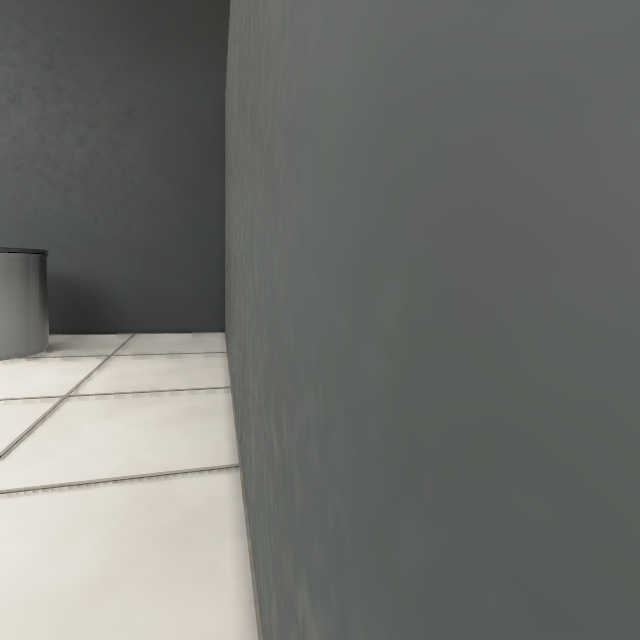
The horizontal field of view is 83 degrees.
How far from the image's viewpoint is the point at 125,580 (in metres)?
0.59

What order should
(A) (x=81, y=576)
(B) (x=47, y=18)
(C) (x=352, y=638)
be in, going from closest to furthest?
(C) (x=352, y=638) → (A) (x=81, y=576) → (B) (x=47, y=18)

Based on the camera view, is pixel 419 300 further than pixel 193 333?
No

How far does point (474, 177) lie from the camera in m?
0.09

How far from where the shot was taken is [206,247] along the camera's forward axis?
2510mm

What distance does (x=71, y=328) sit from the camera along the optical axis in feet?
7.75

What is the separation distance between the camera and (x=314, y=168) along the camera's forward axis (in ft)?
0.75

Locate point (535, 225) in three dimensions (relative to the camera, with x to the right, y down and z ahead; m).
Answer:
(0.042, -0.019, 0.071)

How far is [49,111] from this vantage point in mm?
2150

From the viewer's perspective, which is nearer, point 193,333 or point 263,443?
point 263,443

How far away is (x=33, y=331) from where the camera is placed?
6.052ft

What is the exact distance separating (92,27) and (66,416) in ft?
7.66

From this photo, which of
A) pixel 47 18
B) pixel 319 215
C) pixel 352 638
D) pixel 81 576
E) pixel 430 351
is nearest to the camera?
pixel 430 351

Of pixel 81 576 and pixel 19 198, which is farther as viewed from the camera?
pixel 19 198

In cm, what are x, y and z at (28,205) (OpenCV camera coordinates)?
(-178.0, -69.9, 219.4)

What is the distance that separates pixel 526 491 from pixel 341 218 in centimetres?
14.1

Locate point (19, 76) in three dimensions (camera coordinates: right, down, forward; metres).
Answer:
(-1.744, -1.413, 2.086)

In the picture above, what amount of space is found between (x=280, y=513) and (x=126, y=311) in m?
2.45

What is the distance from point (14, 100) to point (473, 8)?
2.97 metres

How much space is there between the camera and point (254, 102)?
22.91 inches

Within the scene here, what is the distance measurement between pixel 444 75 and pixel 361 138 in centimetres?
6.0

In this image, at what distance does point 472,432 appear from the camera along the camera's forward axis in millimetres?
88

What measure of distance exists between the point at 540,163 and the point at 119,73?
290.7 centimetres
